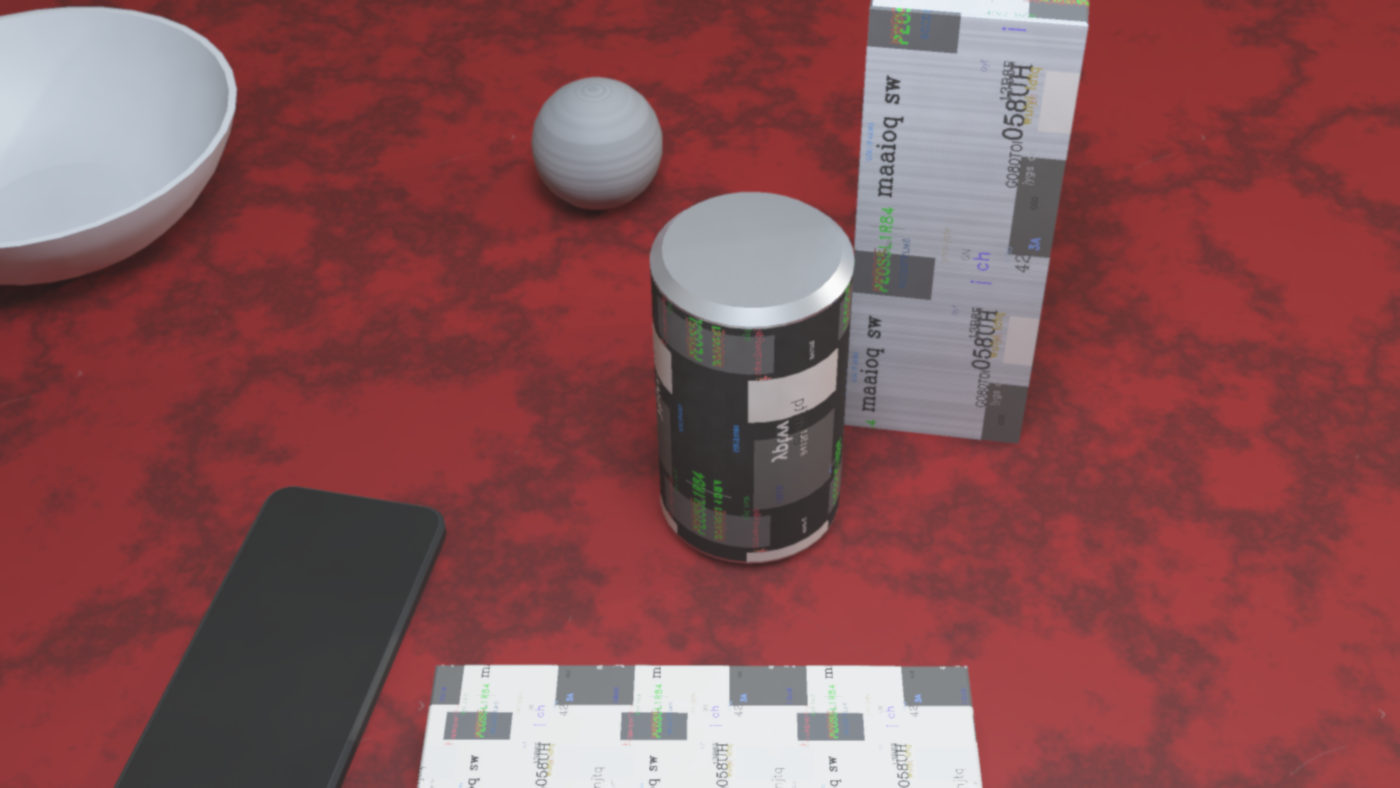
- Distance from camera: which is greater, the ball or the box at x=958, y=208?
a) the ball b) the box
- a)
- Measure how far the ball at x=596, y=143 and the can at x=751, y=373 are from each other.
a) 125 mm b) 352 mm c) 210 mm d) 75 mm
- c)
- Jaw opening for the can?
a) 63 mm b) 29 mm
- a)
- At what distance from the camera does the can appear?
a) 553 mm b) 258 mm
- a)
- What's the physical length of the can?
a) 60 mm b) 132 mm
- b)
